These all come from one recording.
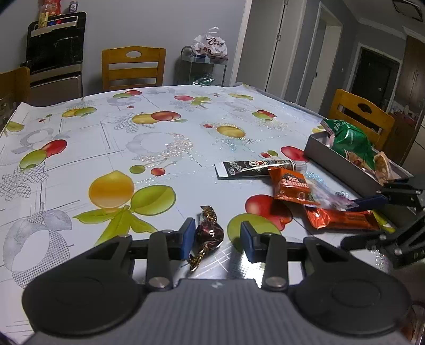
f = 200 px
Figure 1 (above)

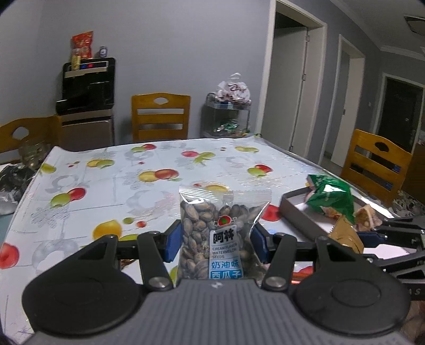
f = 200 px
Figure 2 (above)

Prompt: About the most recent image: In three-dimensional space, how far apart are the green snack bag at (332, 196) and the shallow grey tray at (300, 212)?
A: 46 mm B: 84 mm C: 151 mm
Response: B

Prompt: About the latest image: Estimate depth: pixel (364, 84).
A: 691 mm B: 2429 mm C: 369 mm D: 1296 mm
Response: B

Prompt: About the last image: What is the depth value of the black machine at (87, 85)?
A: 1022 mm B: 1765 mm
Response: A

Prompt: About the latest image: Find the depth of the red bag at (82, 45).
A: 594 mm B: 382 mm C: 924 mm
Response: C

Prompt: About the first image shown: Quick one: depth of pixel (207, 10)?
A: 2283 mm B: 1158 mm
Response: B

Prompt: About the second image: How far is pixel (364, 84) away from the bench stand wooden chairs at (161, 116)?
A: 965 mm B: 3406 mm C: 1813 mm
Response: B

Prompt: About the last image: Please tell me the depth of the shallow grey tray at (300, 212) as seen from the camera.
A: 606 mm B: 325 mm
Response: B

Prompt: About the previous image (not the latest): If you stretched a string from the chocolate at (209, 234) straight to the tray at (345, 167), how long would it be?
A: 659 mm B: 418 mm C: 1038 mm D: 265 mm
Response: D

